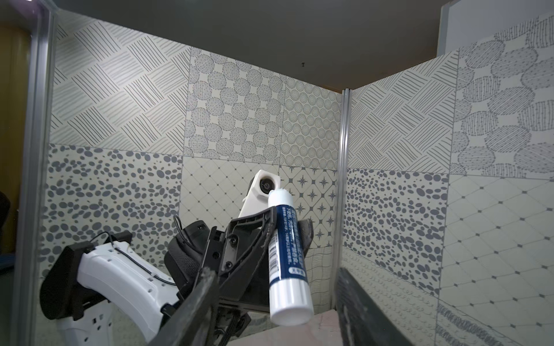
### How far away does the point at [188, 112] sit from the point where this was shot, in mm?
625 mm

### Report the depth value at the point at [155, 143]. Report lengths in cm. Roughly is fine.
59 cm

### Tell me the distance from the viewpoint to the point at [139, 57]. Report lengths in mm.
567 mm

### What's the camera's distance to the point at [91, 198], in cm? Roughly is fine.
54 cm

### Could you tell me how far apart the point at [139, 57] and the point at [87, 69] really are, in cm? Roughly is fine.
13 cm

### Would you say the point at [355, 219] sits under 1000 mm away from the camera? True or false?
true

